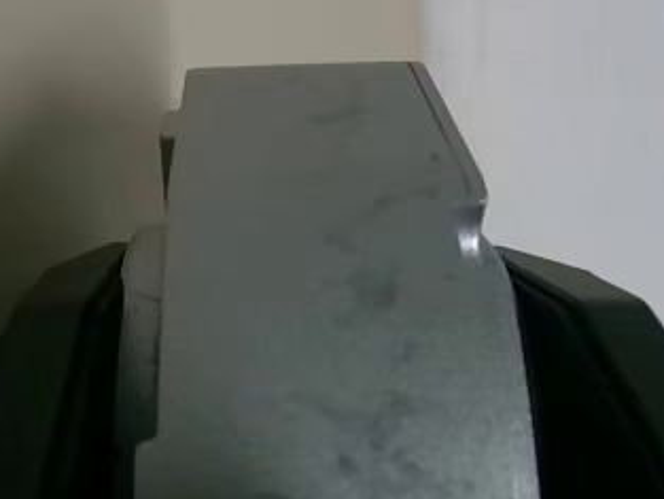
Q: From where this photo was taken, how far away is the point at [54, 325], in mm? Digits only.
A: 70
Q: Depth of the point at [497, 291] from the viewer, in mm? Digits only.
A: 72
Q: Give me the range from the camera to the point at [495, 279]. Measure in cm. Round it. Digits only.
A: 7
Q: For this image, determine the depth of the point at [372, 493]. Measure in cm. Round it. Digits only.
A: 6
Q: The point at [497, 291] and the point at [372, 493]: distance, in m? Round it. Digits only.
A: 0.02
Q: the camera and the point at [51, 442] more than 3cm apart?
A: Yes.
